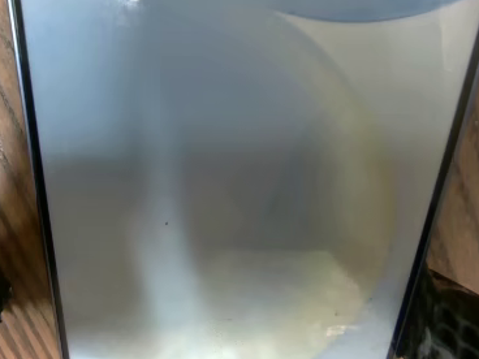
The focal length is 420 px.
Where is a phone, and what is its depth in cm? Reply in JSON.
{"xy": [251, 34], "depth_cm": 7.3}
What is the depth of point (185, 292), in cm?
9.3
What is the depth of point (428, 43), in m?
0.075
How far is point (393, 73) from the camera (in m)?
0.076
